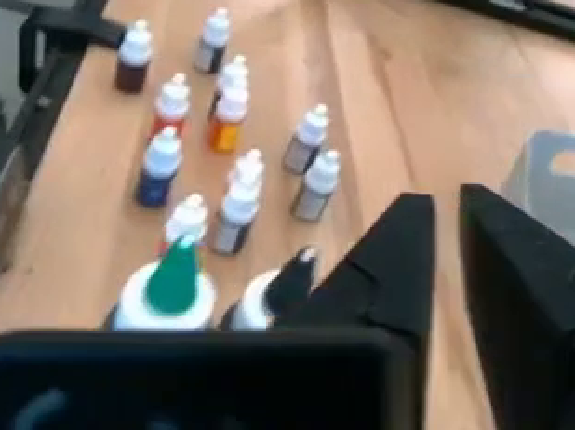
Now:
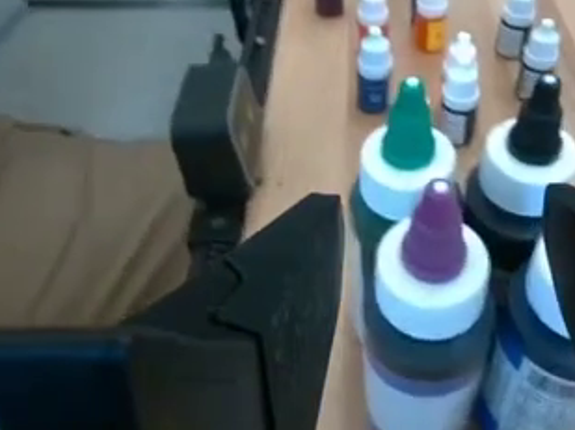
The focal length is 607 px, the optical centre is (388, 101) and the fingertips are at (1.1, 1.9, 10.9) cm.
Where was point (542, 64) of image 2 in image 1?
[321, 188]
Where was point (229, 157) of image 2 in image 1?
out of view
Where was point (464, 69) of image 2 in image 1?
[246, 188]
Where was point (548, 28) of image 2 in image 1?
[331, 159]
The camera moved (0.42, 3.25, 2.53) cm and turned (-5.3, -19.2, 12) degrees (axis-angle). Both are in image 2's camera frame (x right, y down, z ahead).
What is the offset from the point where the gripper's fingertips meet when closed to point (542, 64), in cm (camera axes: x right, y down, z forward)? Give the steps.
In image 1: (321, 188)
Lens distortion: small
Without the rotation = (321, 188) rotated by (5.3, 19.2, -12) degrees = (540, 123)
Parallax in y = 123 - 64 = 59 px
Pixels from centre = 123 - 101 = 22 px
Depth = (focal length · move down - pixels from centre · move ahead) / parallax = (607 · 3.25 - 22 · 2.53) / 59 = (1972.75 - 55.66) / 59 = 1917.09 / 59 = 32.5 cm
Right of the camera = (x - centre x) · depth / focal length = (542 - 388) · 32.5 / 607 = 8.2 cm
Down from the camera = (y - centre y) · depth / focal length = (64 - 101) · 32.5 / 607 = -2.0 cm
Offset = (right, down, depth) - fingertips = (8.2, -2.0, 32.5) - (1.1, 1.9, 10.9) = (7.1, -3.9, 21.6) cm
Would closing now pinch that exact spot? no
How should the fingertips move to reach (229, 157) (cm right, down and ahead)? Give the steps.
In image 1: out of view, so can't triangulate
Depth by eye ≈ 25.2 cm
Right of the camera = (x - centre x) · depth / focal length = (229 - 388) · 25.2 / 607 = -6.6 cm
Down from the camera = (y - centre y) · depth / focal length = (157 - 101) · 25.2 / 607 = 2.3 cm
Offset = (right, down, depth) - fingertips = (-6.6, 2.3, 25.2) - (1.1, 1.9, 10.9) = (-7.7, 0.4, 14.3) cm
Would closing now pinch that exact spot? no
